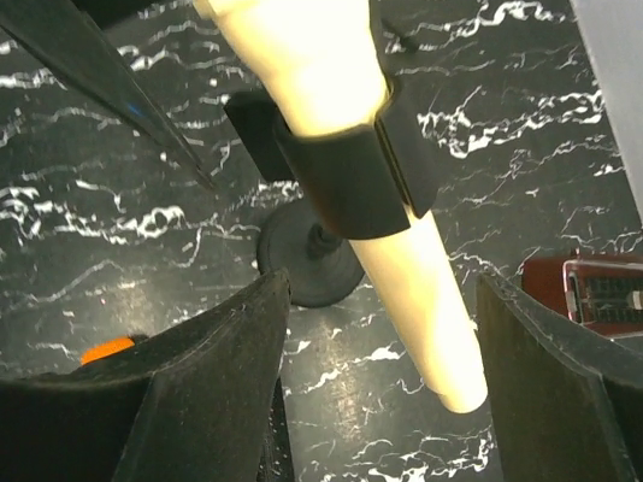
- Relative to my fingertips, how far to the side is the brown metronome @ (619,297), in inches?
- Right 8.1in.
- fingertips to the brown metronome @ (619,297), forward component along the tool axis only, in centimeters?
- 13.3cm.
